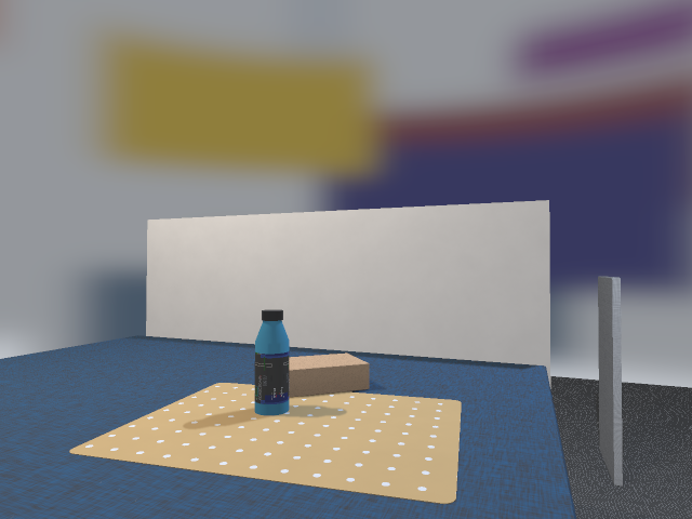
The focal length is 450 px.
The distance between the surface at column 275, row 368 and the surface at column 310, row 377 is 111 millimeters.
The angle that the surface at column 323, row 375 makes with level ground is 90 degrees.
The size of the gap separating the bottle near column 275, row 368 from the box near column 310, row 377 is 41 millimeters.
